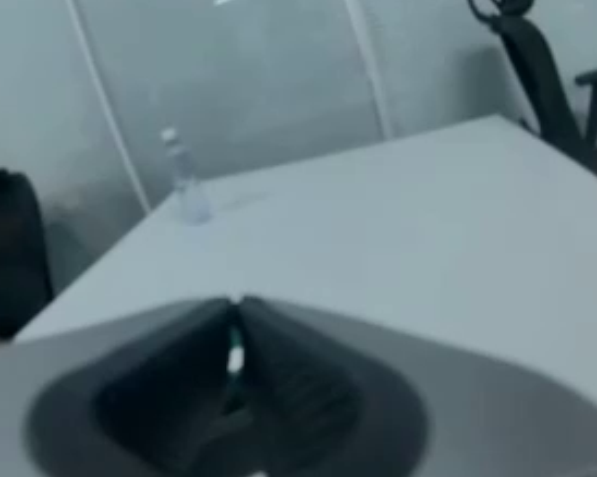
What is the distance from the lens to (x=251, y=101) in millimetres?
1108

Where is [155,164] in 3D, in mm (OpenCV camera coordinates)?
(-609, -297, 1289)

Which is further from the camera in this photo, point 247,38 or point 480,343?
point 247,38

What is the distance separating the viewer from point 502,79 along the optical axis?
0.996 metres

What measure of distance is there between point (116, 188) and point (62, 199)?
1.327 feet

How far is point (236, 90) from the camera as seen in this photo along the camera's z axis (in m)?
1.089

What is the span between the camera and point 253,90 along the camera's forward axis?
3.557 feet

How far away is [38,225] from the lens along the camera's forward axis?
0.630 meters

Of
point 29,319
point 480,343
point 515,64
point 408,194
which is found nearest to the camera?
point 480,343

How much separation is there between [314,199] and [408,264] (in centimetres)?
29.7

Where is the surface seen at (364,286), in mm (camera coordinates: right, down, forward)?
(88, 65, 457)

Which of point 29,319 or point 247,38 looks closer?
point 29,319

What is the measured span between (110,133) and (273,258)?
1.125 metres

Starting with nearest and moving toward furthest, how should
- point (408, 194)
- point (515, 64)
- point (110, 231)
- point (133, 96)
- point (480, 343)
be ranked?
point (480, 343)
point (408, 194)
point (515, 64)
point (133, 96)
point (110, 231)

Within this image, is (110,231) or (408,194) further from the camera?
(110,231)

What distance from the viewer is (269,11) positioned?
0.926m

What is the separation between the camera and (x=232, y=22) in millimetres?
953

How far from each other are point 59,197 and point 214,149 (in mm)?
972

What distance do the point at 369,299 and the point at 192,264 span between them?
335 millimetres

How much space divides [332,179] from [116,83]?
101.3cm

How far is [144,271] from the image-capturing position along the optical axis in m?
0.623

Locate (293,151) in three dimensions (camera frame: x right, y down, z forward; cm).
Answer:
(-1.5, -32.2, 120.1)

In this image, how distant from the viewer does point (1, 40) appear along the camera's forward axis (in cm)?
100.2
